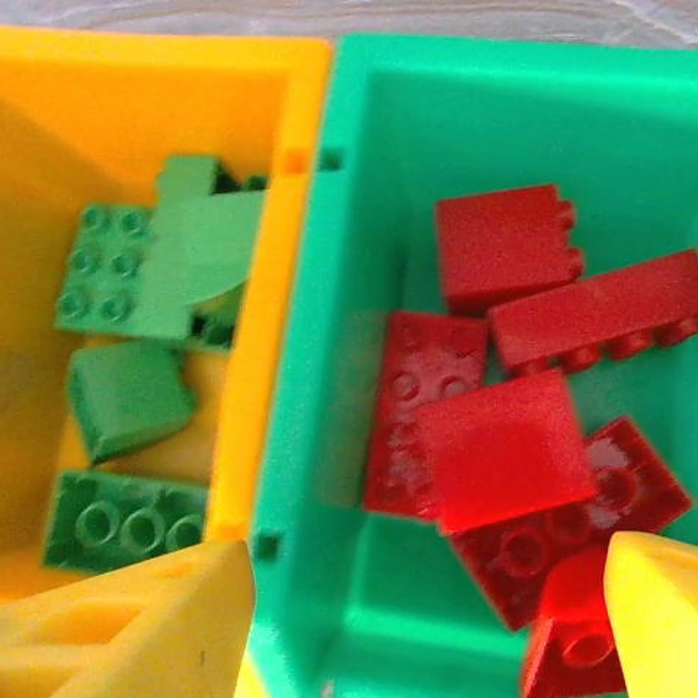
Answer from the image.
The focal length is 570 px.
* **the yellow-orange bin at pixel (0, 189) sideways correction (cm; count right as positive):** -14.0
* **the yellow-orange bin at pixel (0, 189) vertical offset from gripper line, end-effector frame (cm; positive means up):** 4.1
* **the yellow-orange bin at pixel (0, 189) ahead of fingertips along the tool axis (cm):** 12.1
